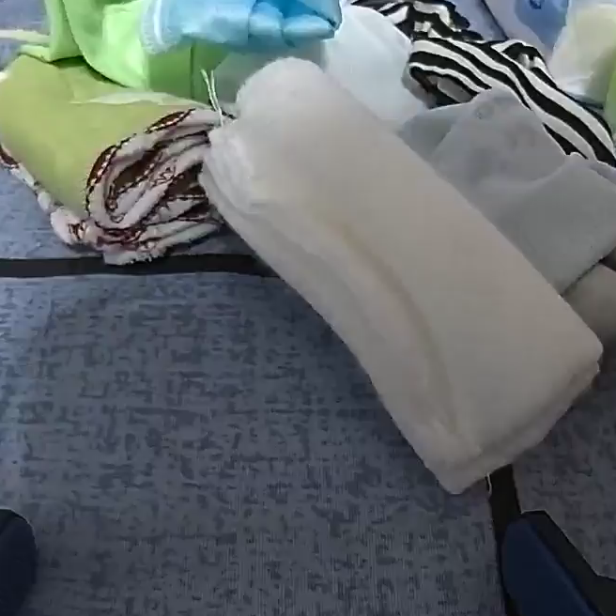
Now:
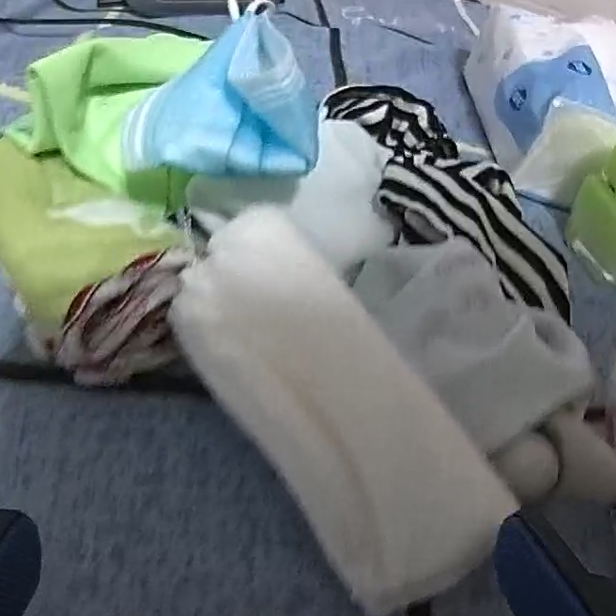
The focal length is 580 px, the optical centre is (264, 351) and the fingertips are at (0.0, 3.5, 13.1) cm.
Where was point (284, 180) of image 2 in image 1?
[310, 45]
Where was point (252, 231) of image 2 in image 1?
[279, 77]
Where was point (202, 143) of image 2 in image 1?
[221, 14]
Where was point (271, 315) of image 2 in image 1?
[307, 153]
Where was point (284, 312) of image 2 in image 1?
[321, 149]
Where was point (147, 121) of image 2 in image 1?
[164, 4]
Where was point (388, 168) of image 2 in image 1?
[414, 44]
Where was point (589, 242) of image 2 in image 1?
out of view
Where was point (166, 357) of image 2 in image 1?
[201, 229]
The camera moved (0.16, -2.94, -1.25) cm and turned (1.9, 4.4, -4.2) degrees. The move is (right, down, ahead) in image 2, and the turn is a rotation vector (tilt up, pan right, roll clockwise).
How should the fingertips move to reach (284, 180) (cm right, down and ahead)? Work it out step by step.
Same point in image 1: (310, 45)
Lens distortion: too large to triangulate
Estimated depth: about 18.0 cm
Right of the camera: about 0.6 cm
Down from the camera: about -5.5 cm
Offset = (right, down, depth) - fingertips = (0.6, -5.5, 18.0) - (0.0, 3.5, 13.1) = (0.6, -9.0, 4.9) cm
Between the fingers? no
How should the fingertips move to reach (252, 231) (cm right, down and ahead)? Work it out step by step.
Same point in image 1: (279, 77)
Lens distortion: too large to triangulate
Estimated depth: about 14.0 cm
Right of the camera = (x - centre x) * depth / focal length = (252 - 264) * 14.0 / 580 = -0.3 cm
Down from the camera = (y - centre y) * depth / focal length = (231 - 351) * 14.0 / 580 = -2.9 cm
Offset = (right, down, depth) - fingertips = (-0.3, -2.9, 14.0) - (0.0, 3.5, 13.1) = (-0.3, -6.4, 0.9) cm
Between the fingers? no
